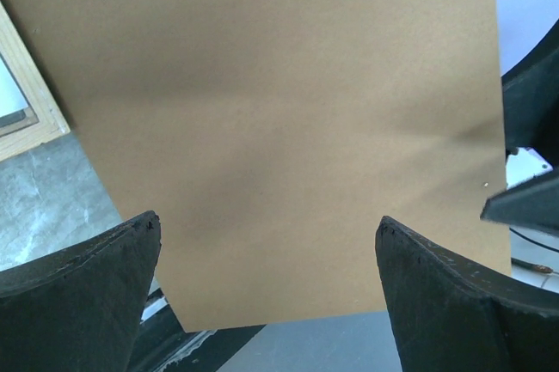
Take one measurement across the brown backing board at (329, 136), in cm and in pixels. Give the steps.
Physical span ≈ 29.5 cm
Edge pixels: (85, 149), (501, 127)
Apparent span = √((501 - 85)² + (149 - 127)²) = 417 px
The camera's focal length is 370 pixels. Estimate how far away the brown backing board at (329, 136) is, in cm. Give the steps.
Distance from the camera = focal length × physical span / apparent span = 370 × 29.5 / 417 = 26.2 cm
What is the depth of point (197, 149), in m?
0.27
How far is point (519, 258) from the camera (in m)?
0.78
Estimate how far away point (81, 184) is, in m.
0.30
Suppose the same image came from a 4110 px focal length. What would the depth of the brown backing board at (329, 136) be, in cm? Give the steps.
Distance from the camera = focal length × physical span / apparent span = 4110 × 29.5 / 417 = 290.8 cm
